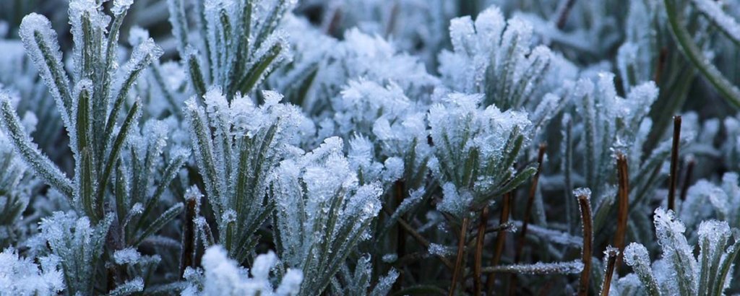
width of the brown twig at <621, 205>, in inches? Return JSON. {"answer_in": 0.1}
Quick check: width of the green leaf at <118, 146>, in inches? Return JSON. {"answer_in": 0.1}
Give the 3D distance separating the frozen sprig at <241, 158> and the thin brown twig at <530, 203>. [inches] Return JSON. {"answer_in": 4.1}
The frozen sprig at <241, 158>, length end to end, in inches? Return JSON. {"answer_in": 1.8}
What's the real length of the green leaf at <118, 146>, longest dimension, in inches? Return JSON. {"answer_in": 1.2}
